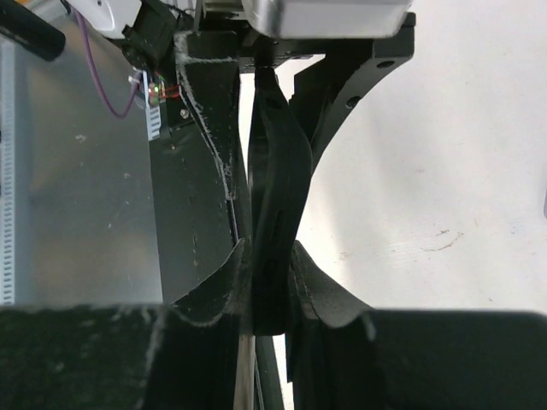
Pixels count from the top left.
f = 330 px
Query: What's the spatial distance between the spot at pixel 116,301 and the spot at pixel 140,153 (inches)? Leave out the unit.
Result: 9.6
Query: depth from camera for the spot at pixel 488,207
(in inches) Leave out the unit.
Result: 14.7
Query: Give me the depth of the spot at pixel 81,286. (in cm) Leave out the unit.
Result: 55.5
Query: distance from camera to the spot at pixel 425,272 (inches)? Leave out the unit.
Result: 15.1
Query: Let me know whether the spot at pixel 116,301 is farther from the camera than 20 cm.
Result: yes
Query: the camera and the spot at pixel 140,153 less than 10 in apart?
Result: no
